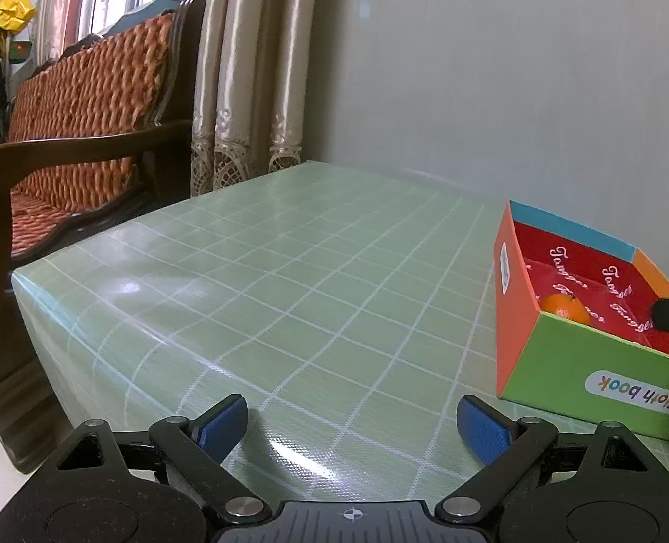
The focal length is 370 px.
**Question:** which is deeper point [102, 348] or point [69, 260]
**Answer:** Point [69, 260] is further.

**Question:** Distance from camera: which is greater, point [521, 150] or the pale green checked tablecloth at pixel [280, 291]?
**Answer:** I think point [521, 150].

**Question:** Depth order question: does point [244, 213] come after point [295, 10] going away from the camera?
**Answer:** no

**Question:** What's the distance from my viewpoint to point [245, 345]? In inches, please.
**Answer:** Roughly 7.6 inches.

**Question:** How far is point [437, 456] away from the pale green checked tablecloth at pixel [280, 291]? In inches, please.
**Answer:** The distance is about 5.9 inches.

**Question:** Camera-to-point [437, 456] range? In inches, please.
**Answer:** 5.5 inches, roughly.

